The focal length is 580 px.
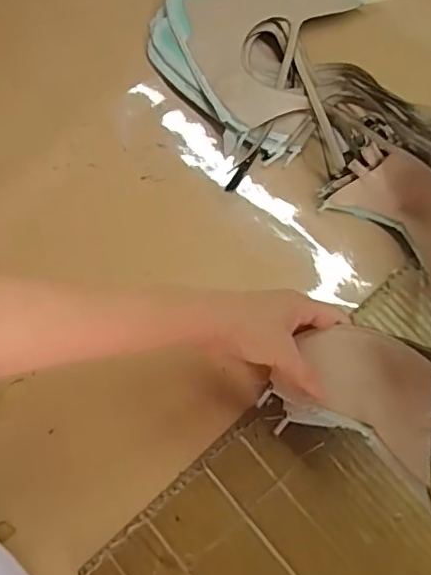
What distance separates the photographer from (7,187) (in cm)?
54.7

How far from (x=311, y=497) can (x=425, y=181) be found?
0.936ft

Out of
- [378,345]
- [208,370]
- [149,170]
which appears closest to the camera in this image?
[378,345]

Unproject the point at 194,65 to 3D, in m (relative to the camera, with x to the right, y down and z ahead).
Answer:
(-0.022, -0.229, 0.580)

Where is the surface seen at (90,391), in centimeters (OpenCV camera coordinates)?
(-10.9, 8.9, 50.5)

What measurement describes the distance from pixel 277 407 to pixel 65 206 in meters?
0.272

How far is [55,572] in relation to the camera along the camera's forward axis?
1.532ft

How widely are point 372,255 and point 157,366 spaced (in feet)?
0.742

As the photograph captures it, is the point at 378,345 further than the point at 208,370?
No

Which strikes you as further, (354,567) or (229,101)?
(229,101)

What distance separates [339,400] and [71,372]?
0.740 feet

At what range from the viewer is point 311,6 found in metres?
0.595

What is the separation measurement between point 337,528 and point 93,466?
0.205 meters

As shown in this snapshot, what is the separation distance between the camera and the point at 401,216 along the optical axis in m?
0.548

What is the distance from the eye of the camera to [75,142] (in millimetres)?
562

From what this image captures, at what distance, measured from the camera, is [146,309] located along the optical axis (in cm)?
38.4

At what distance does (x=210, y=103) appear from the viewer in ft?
1.857

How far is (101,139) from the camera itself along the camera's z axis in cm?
56.5

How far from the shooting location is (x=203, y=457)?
501mm

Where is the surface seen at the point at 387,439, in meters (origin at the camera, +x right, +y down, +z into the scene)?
(0.126, 0.111, 0.452)

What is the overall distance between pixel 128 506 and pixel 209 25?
0.471 metres

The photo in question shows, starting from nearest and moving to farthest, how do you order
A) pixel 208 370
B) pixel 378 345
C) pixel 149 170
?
pixel 378 345, pixel 208 370, pixel 149 170

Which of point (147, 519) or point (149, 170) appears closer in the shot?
point (147, 519)
